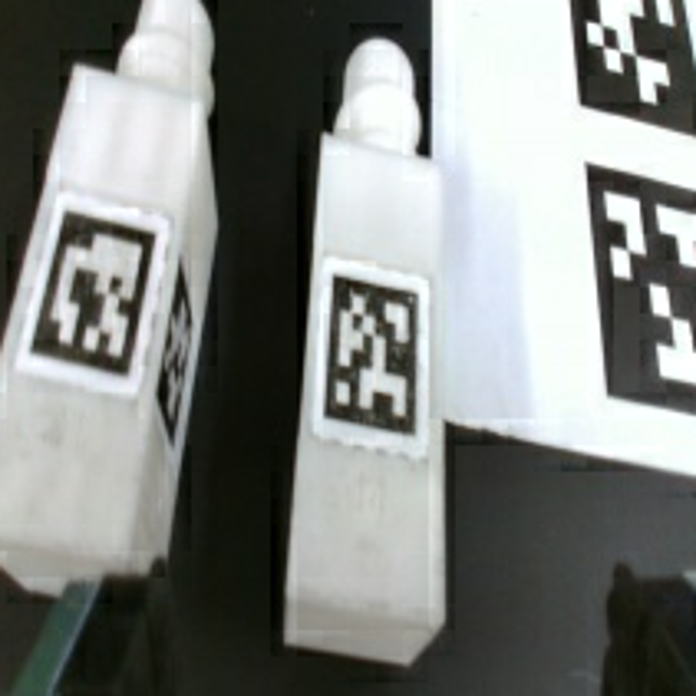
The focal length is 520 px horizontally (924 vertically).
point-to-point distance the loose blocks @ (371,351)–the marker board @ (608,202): 4.0 inches.
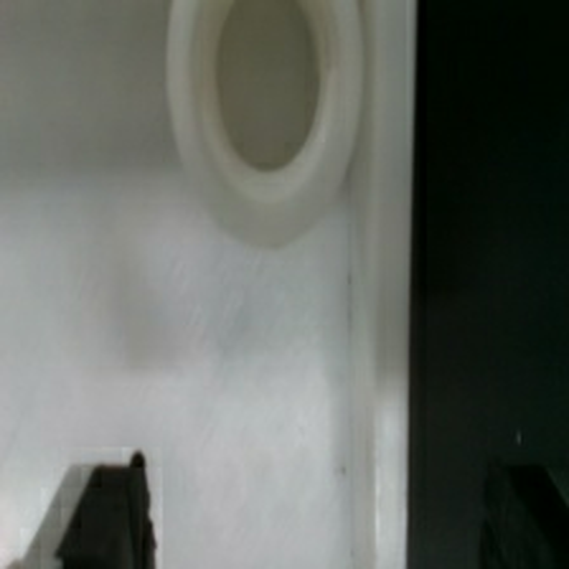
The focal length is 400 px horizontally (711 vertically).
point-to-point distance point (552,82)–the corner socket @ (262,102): 2.8 inches.
